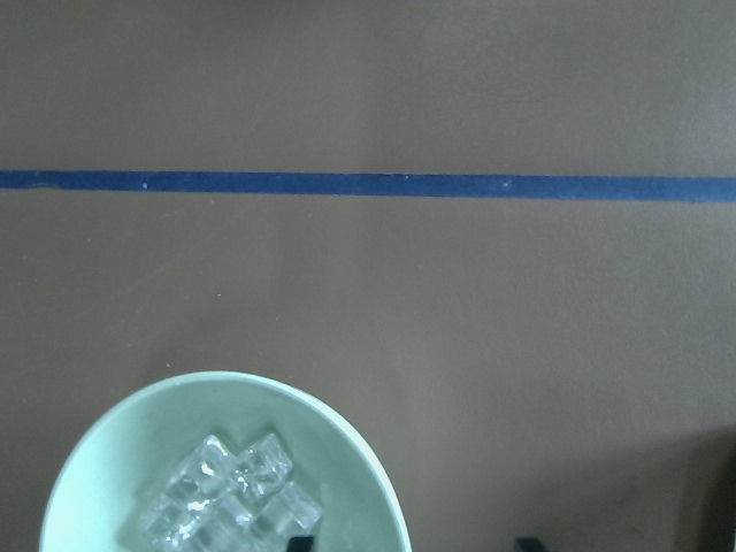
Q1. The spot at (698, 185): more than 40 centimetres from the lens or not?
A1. no

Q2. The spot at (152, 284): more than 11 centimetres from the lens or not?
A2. yes

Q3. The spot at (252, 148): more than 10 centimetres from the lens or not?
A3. yes

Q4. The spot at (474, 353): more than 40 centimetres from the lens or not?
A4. no

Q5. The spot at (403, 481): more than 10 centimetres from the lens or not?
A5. yes

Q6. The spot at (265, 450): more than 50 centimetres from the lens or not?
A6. no

